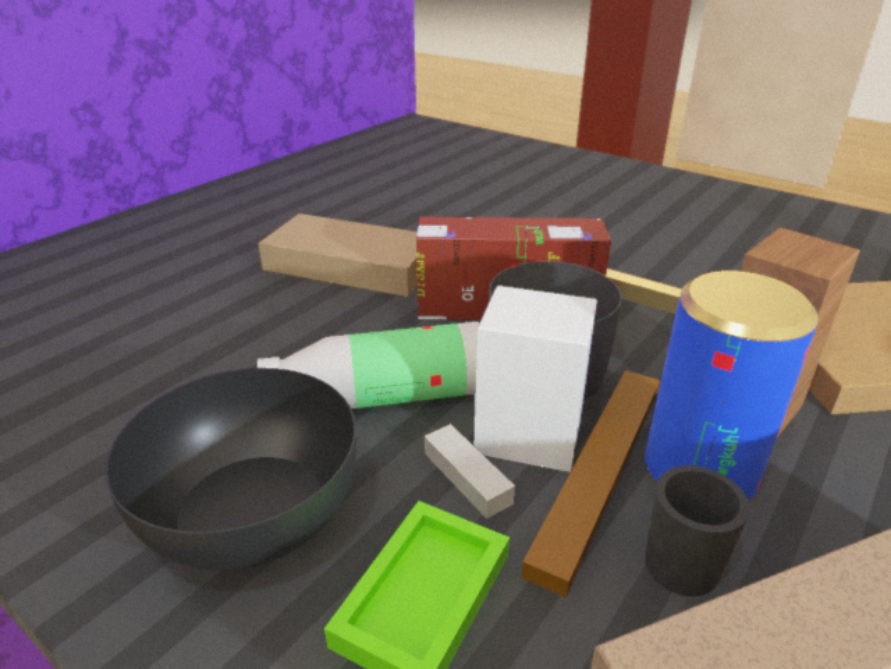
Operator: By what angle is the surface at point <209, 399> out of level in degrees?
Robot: 82
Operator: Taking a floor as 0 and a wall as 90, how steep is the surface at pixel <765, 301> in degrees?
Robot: 0
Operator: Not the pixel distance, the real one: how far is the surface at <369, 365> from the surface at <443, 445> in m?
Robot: 0.071
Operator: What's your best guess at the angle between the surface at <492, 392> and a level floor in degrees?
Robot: 90
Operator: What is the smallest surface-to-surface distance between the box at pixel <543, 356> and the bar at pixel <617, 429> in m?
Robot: 0.003
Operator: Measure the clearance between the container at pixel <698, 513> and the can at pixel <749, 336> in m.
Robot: 0.021
